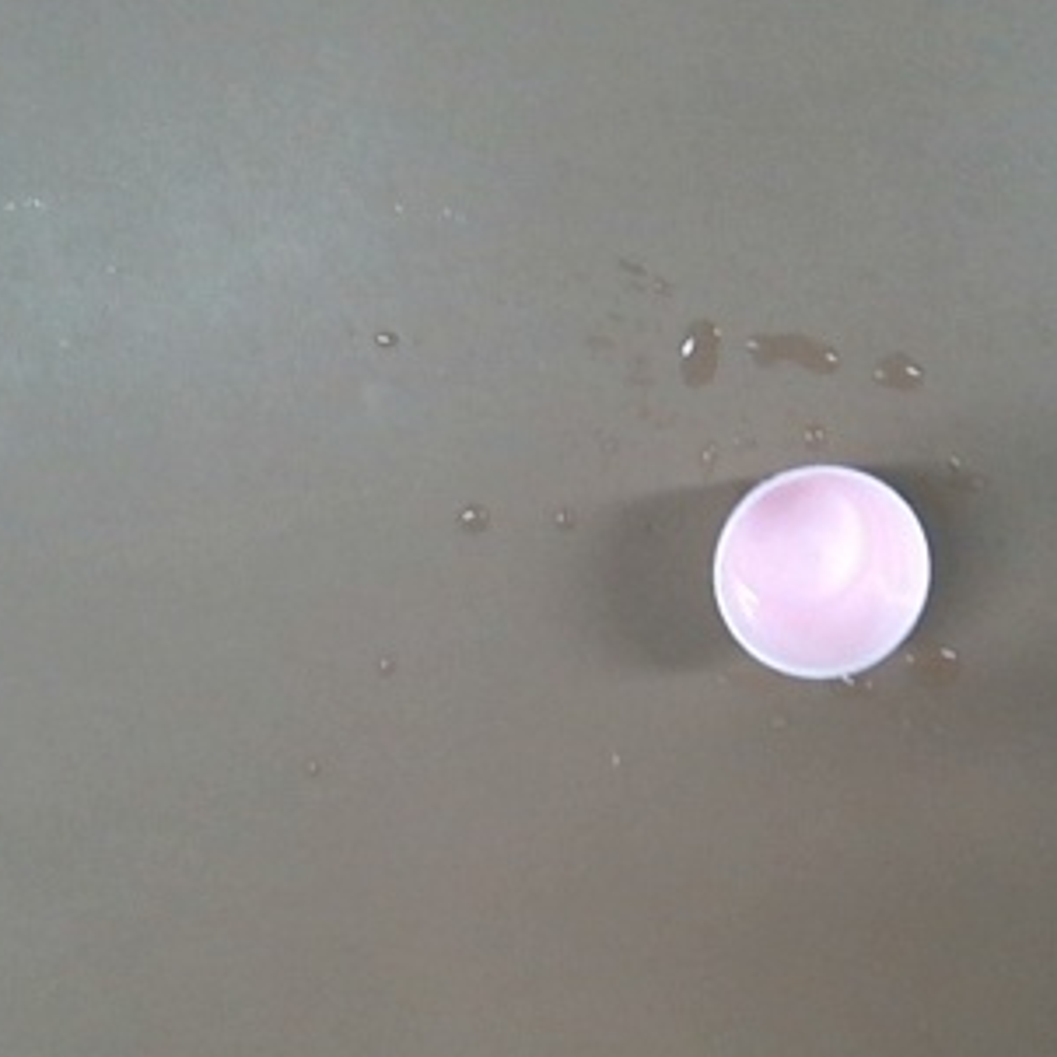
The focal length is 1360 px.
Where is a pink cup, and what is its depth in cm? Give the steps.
Position in the image: (824, 554)
Endpoints: (715, 572), (929, 572)
Apparent span = 929 - 715 = 214 px
Actual span ≈ 7.7 cm
Depth = focal length · actual span / apparent span = 1360 · 7.7 / 214 = 48.9 cm
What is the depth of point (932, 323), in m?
0.545
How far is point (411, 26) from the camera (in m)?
0.516
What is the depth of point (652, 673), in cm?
58.7
